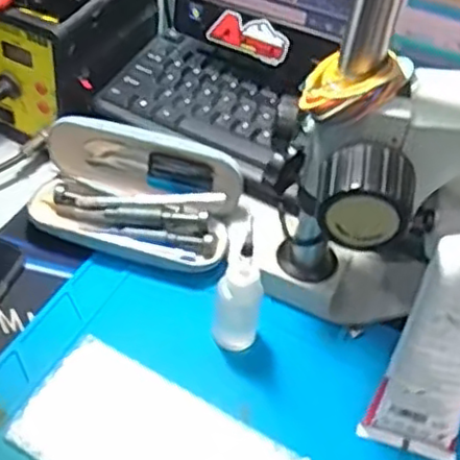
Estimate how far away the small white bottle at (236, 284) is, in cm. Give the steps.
Edges: (249, 216), (230, 352)
Physical size ≈ 9.1 cm
Apparent size = √((249 - 230)² + (352 - 216)²) = 137 px
Focal length ≈ 690 px
Distance from the camera = focal length · physical size / apparent size = 690 · 9.1 / 137 = 45.8 cm
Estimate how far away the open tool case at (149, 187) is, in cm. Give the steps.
Edges: (28, 202), (227, 254)
Physical size ≈ 16.4 cm
Apparent size = √((227 - 28)² + (254 - 202)²) = 206 px
Distance from the camera = focal length · physical size / apparent size = 690 · 16.4 / 206 = 54.9 cm
